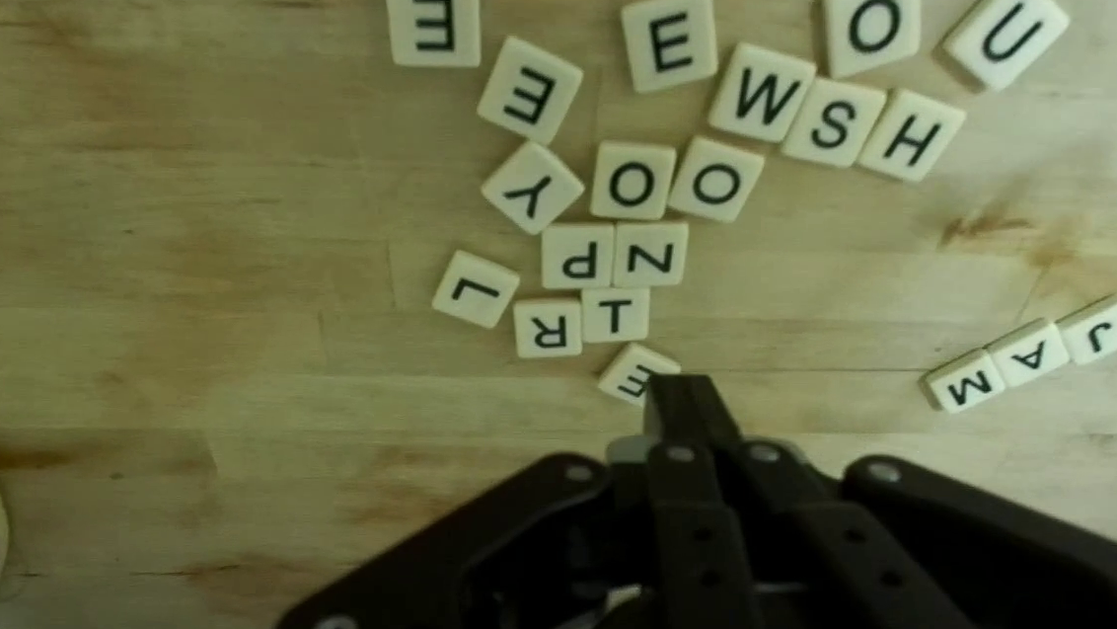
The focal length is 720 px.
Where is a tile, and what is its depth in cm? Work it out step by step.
Position in the image: (533, 83)
Endpoints: (491, 74), (568, 108)
Apparent size = √((568 - 491)² + (108 - 74)²) = 84 px
Real size ≈ 1.9 cm
Depth = focal length · real size / apparent size = 720 · 1.9 / 84 = 16.3 cm
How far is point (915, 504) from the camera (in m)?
0.112
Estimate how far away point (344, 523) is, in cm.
26.1
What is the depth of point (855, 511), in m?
0.103
